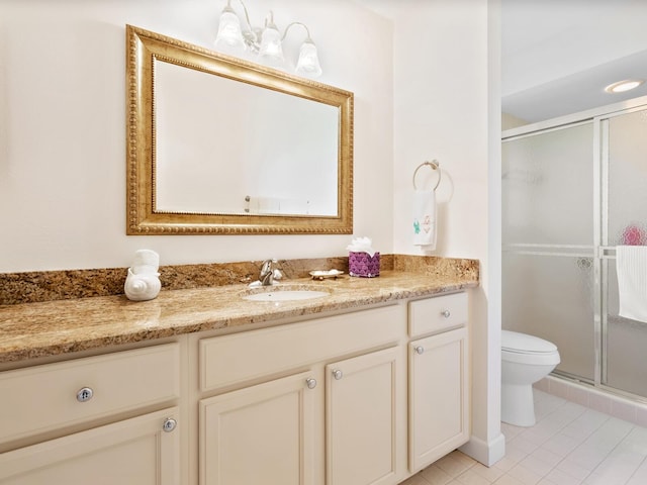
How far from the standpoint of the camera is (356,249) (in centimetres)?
174

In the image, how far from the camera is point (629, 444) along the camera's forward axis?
67.0 inches

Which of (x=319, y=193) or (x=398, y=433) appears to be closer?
(x=398, y=433)

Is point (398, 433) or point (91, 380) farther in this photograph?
point (398, 433)

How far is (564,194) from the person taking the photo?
2363 mm

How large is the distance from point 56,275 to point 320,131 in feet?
4.40

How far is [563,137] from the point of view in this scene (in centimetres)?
235

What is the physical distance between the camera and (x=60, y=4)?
1167 millimetres

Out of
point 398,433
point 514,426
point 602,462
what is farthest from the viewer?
point 514,426

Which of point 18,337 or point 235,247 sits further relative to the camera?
point 235,247

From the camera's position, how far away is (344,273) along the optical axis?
184cm

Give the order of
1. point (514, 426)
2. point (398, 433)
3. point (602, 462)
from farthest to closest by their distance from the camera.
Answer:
point (514, 426) > point (602, 462) > point (398, 433)

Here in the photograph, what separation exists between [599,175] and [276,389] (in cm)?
243

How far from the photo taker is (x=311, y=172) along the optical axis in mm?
1768

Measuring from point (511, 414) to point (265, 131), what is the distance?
210 centimetres

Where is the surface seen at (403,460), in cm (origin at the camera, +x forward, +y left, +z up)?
(132, -33, -88)

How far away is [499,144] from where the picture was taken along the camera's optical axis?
5.38 feet

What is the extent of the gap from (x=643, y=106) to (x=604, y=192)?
1.70ft

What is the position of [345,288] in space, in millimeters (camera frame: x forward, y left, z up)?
(1380, -92, -194)

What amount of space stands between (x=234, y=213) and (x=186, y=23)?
2.71ft

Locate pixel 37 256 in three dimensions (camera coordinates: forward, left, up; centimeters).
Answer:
(113, 99, -5)

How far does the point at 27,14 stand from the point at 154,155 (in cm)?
58

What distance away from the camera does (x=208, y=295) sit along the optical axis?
124 centimetres
